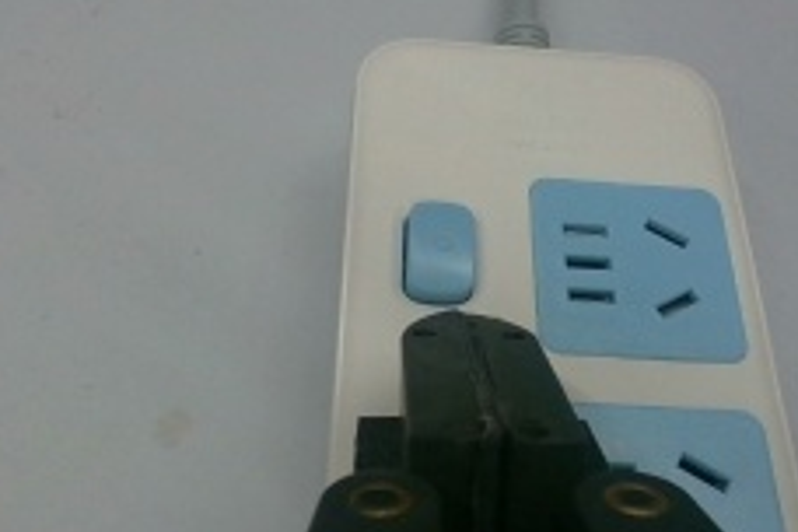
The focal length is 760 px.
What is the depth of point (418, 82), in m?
0.143
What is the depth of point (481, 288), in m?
0.123
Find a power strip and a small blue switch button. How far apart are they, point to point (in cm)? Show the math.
Power strip: at (547, 215), depth ≈ 13.0 cm
Small blue switch button: at (439, 260), depth ≈ 12.3 cm
Gap across the image ≈ 2.1 cm
Depth gap = 13.0 − 12.3 = 0.7 cm
Distance = √(gap across the image² + depth gap²) = √(2.1² + 0.7²) = 2.2 cm
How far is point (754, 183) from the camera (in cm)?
17.7
